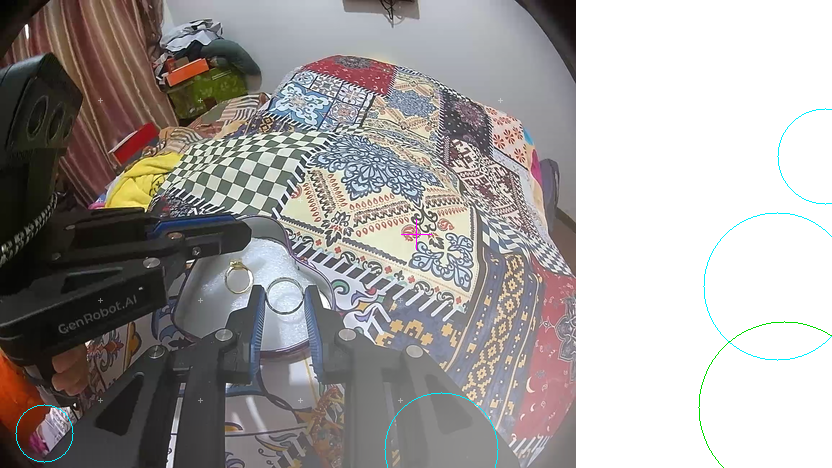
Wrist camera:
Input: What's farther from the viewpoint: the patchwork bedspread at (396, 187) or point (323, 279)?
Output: patchwork bedspread at (396, 187)
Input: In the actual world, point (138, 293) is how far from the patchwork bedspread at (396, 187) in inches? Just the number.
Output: 7.3
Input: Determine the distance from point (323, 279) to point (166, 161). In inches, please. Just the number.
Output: 17.7
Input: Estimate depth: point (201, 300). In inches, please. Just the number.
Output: 5.3
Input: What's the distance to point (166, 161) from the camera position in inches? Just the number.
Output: 16.7
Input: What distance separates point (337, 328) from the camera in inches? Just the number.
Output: 3.3
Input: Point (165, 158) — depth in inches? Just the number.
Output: 16.9
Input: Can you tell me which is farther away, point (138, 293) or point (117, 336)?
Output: point (117, 336)
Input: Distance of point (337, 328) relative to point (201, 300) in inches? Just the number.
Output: 3.6
